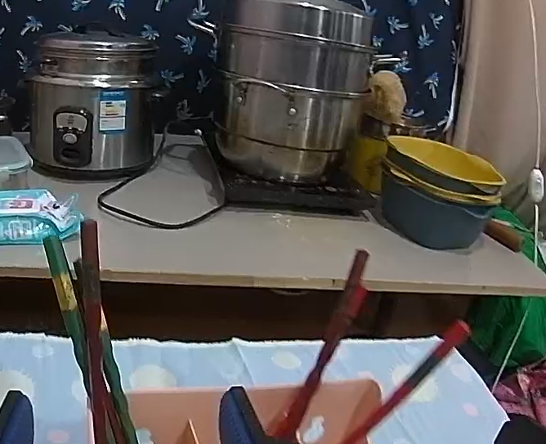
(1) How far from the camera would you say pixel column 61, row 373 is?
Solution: 44.2 centimetres
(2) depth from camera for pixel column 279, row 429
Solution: 29.3 centimetres
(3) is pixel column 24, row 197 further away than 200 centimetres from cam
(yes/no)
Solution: no
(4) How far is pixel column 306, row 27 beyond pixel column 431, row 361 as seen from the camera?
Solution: 54.8 centimetres
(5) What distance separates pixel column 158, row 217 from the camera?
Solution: 77.8 centimetres
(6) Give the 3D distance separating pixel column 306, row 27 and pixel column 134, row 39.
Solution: 31.7 centimetres
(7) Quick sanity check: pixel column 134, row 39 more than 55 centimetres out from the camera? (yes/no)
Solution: yes
